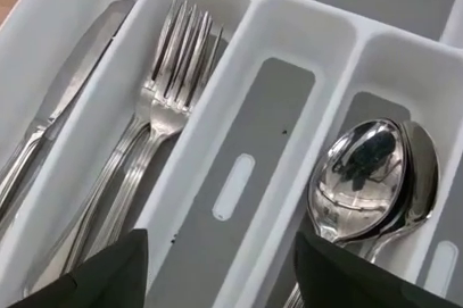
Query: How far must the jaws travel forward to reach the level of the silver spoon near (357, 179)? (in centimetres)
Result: Approximately 6.6 centimetres.
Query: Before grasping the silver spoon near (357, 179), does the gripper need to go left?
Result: No.
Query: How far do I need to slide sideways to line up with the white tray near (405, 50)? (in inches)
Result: Right 4.1 inches.
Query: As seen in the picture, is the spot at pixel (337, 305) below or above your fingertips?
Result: Below.
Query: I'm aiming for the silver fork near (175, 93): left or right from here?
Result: Left.
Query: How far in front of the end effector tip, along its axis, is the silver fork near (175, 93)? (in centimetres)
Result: Approximately 12.3 centimetres.
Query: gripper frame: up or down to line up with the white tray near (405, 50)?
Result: Up.
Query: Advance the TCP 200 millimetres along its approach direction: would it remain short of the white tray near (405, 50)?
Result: No.
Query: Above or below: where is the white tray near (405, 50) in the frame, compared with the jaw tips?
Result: Above.
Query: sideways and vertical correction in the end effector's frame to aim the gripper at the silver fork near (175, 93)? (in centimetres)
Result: Left 1.7 centimetres, up 2.7 centimetres.
